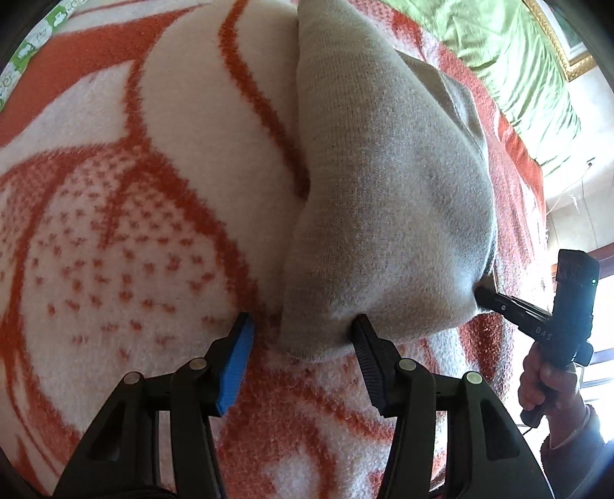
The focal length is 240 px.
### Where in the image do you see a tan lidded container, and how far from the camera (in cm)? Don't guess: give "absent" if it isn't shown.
absent

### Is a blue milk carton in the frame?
Nope.

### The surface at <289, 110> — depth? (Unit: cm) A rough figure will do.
16 cm.

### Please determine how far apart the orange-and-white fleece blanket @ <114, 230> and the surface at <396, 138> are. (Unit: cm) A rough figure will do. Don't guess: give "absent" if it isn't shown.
16 cm.

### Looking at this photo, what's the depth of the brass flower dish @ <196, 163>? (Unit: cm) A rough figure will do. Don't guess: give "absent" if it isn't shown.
absent

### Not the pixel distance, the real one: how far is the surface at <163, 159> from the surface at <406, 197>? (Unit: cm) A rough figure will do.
14 cm.

